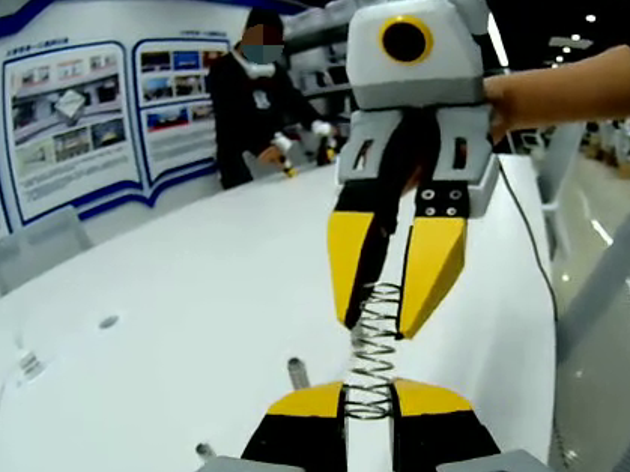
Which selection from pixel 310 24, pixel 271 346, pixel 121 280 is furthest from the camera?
pixel 310 24

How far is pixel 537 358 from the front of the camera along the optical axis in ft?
0.820

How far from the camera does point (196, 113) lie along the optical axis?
2.295 meters

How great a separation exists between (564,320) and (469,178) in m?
0.306

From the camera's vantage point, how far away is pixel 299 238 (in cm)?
67.9

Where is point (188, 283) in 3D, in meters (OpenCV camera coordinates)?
(-0.232, 0.085, 0.547)

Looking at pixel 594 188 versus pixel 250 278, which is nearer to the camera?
pixel 250 278

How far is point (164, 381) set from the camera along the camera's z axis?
315 mm

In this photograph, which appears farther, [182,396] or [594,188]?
[594,188]

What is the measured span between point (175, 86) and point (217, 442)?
2.491 meters

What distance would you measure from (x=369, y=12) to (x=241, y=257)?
1.772ft

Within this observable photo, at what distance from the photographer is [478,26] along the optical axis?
133mm

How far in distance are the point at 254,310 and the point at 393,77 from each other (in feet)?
1.199

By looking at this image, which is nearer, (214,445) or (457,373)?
(214,445)

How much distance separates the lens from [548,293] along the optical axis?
339 millimetres

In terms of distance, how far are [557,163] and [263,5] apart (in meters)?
3.051

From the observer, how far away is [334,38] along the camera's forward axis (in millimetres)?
2475

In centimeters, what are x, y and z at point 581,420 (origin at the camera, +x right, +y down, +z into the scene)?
(23.3, 17.3, 17.6)

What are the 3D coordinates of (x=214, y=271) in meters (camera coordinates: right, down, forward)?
(-0.191, 0.066, 0.580)

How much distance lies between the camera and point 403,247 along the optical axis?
55.7cm

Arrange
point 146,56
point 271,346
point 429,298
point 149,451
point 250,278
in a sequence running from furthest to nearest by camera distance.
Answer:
point 146,56 → point 250,278 → point 271,346 → point 149,451 → point 429,298

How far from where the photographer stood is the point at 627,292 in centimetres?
19.2

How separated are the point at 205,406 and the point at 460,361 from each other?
10.39 inches
